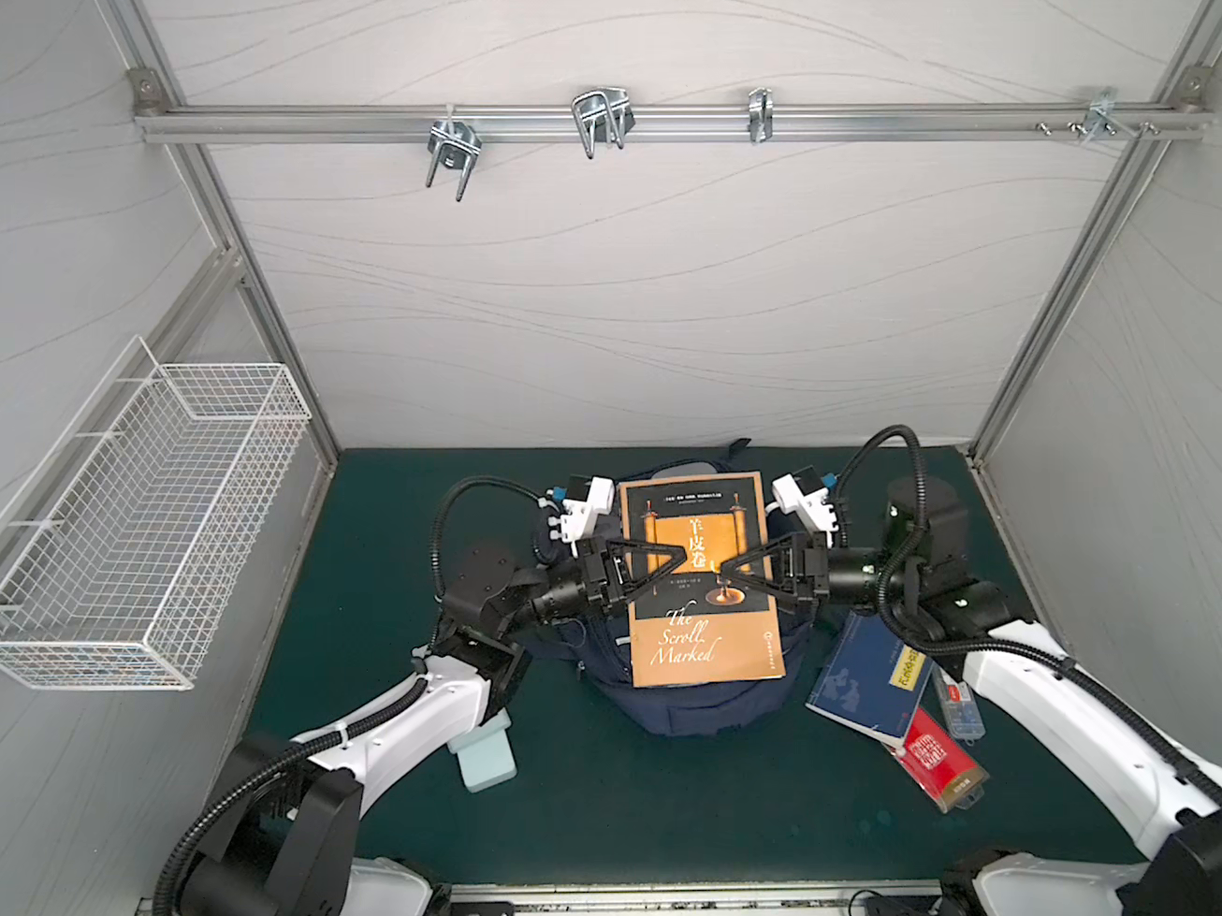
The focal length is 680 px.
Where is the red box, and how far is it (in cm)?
(942, 766), 88.0 cm
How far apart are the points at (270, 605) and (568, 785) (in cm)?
57.2
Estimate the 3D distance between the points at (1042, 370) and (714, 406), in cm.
53.4
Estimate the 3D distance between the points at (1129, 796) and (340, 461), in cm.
120.8
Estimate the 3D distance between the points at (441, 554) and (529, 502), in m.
0.148
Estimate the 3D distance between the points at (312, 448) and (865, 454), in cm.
97.8
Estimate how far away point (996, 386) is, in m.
1.168
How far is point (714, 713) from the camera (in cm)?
87.0
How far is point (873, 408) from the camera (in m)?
1.218
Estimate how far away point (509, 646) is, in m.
0.652
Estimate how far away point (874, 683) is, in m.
0.936
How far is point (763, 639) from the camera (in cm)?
66.7
